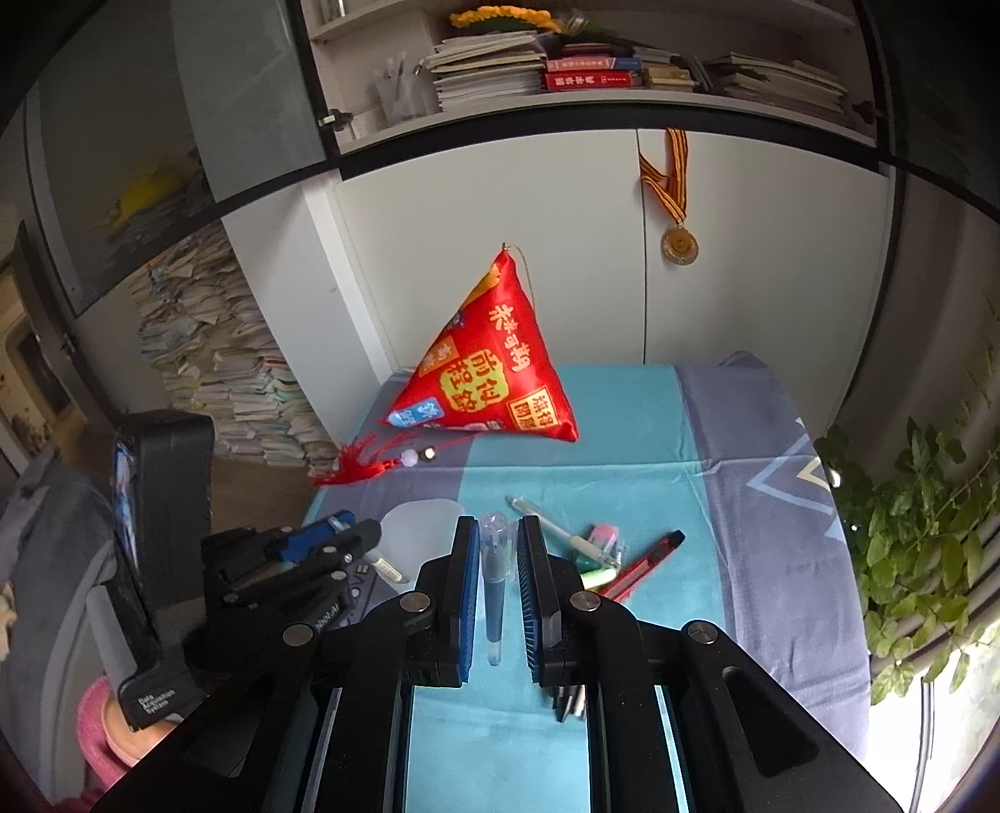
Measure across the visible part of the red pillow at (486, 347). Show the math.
Real span ≈ 17.8 cm
Endpoints: (480, 430), (493, 261)
Span in the image = √((493 − 480)² + (430 − 261)²) = 169 px
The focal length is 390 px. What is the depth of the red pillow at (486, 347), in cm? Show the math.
Depth = focal length × real span ÷ span in the image = 390 × 17.8 ÷ 169 = 41.1 cm
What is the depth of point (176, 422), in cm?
8.8
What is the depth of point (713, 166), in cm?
42.8
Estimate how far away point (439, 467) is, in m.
0.427
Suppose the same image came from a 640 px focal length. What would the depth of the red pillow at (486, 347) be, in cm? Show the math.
Depth = focal length × real span ÷ span in the image = 640 × 17.8 ÷ 169 = 67.4 cm
